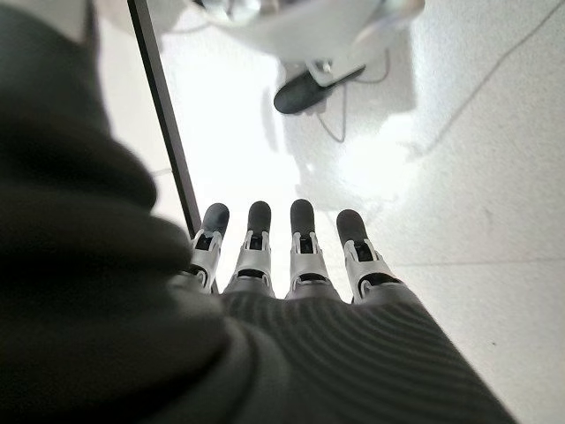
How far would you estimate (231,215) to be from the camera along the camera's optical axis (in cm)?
65.5

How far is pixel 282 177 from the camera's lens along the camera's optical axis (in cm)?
59.5

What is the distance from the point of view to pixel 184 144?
24.66 inches

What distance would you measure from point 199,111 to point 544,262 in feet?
2.53

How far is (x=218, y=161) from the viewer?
62.3cm

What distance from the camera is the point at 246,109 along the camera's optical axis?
0.57 m

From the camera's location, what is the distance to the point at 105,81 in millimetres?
434

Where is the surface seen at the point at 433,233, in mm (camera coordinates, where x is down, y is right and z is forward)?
(43, 356, 546)

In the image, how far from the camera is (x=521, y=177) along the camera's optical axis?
0.48 m

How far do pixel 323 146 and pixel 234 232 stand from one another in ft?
0.98

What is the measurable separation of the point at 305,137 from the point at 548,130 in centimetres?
42.3

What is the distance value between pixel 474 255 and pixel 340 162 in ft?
1.08

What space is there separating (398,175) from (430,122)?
0.356 ft

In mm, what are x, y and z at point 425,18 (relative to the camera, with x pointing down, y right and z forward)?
(-335, 284, 453)

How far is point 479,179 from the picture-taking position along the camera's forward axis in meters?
0.50

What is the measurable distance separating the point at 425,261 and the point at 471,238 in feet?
0.32

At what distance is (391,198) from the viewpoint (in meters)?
0.55

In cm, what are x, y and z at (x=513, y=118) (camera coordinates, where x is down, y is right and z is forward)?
(-16.6, 44.6, 46.1)
